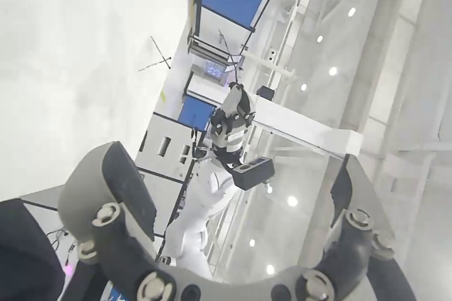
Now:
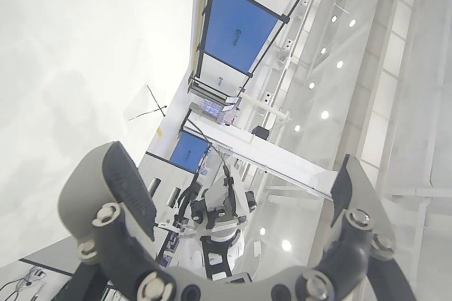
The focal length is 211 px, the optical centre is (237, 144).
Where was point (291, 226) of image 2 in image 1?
[297, 184]
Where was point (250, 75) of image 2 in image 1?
[252, 29]
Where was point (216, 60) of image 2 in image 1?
[215, 15]
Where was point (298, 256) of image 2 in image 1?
[304, 210]
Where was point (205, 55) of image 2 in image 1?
[203, 9]
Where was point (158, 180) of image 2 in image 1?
[168, 139]
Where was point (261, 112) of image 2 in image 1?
[266, 71]
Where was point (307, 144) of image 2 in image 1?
[314, 103]
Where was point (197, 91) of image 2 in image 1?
[197, 51]
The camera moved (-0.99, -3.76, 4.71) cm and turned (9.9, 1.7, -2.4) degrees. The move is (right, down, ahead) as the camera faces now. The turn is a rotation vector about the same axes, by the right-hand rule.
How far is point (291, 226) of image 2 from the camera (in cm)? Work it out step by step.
Same point in image 1: (297, 184)
Lens distortion: small
Without the rotation = (297, 184) rotated by (-9.9, -1.7, 2.4) degrees = (291, 225)
Shift in y = 225 − 226 = -1 px, too small to triangulate
Estimated depth ≈ 502.0 cm
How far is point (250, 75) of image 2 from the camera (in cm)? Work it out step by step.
Same point in image 1: (252, 29)
Lens distortion: small
Without the rotation = (252, 29) rotated by (-9.9, -1.7, 2.4) degrees = (249, 73)
Shift in y = 73 − 75 = -2 px, too small to triangulate
Estimated depth ≈ 328.1 cm
